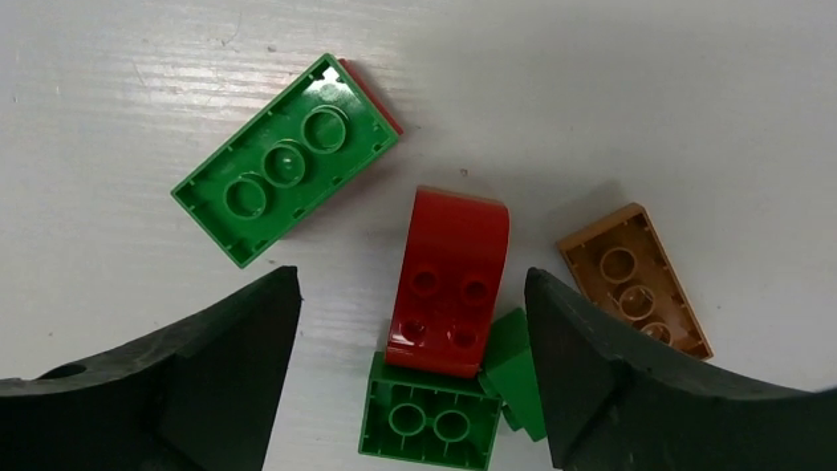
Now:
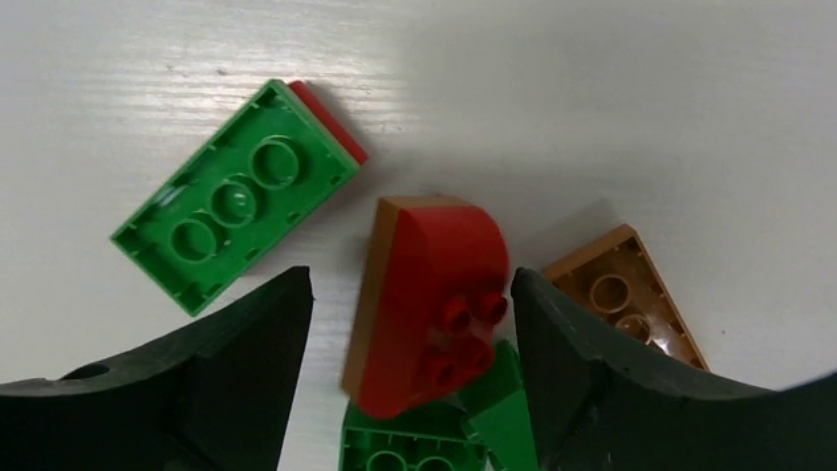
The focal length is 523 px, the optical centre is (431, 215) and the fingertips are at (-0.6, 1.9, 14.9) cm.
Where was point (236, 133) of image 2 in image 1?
[289, 101]
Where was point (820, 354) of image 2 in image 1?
[814, 332]
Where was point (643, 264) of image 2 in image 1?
[650, 239]
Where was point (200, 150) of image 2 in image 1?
[259, 115]
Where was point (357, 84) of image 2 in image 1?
[395, 65]
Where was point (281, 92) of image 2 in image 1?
[334, 64]
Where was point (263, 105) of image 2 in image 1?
[316, 76]
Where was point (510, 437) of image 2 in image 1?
[523, 390]
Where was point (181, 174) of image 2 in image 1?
[238, 136]
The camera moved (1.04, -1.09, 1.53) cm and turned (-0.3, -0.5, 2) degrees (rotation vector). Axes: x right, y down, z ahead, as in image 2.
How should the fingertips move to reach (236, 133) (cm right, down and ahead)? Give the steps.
Match in image 1: (289, 101)
Lens distortion: small
With the camera's turn undone = (289, 101) rotated by (0.3, 0.5, -2) degrees = (290, 103)
Parallax in x = 290 − 236 = 54 px
Pixels from centre = 290 − 431 = -141 px
Depth = (focal length × move right − pixels from centre × move ahead) / parallax = (523 × 1.04 − (-141) × 1.53) / 54 = (543.92 − (-215.73)) / 54 = 759.65 / 54 = 14.1 cm
Right of the camera = (x − centre x) × depth / focal length = (236 − 431) × 14.1 / 523 = -5.3 cm
Down from the camera = (y − centre y) × depth / focal length = (133 − 215) × 14.1 / 523 = -2.2 cm
From the fingertips = (right, down, depth) − fingertips = (-5.3, -2.2, 14.1) − (-0.6, 1.9, 14.9) = (-4.7, -4.1, -0.8) cm
Would the fingertips close on that exact spot? no
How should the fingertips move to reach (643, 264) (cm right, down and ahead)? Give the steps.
Match in image 1: (650, 239)
Lens distortion: small
With the camera's turn undone = (650, 239) rotated by (0.3, 0.5, -2) degrees = (656, 229)
Parallax in y = 229 − 264 = -35 px
Pixels from centre = 229 − 215 = 14 px
Depth = (focal length × move down − pixels from centre × move ahead) / parallax = (523 × (-1.09) − 14 × 1.53) / (-35) = (-570.07 − 21.42) / (-35) = -591.49 / (-35) = 16.9 cm
Right of the camera = (x − centre x) × depth / focal length = (643 − 431) × 16.9 / 523 = 6.9 cm
Down from the camera = (y − centre y) × depth / focal length = (264 − 215) × 16.9 / 523 = 1.6 cm
From the fingertips = (right, down, depth) − fingertips = (6.9, 1.6, 16.9) − (-0.6, 1.9, 14.9) = (7.5, -0.3, 2.0) cm
Would the fingertips close on that exact spot? no
